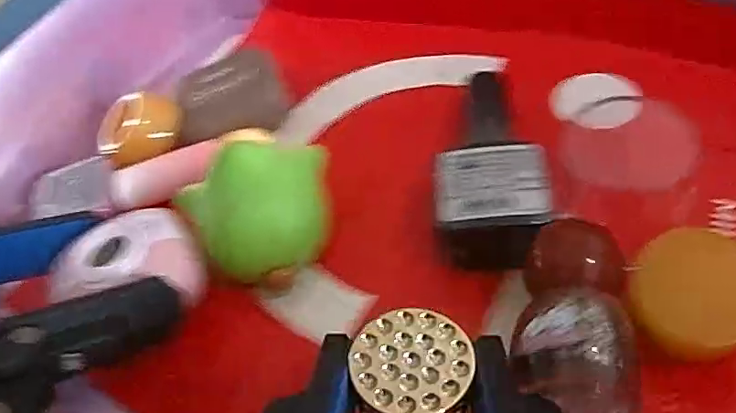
**Question:** In this photo, which way must the orange lid at <702, 294> travel vertically to reach the gold studded cap at <411, 381>: up or down?
[A] down
[B] up
**Answer:** A

**Question:** I need the orange lid at <702, 294> at the glittery bottle at <579, 358>. Do I move it left or right in the picture?
[A] left
[B] right
**Answer:** A

**Question:** Is the black nail polish bottle at <492, 189> wider than what fits between fingers that open to 0.8 inches?
[A] No
[B] Yes
**Answer:** B

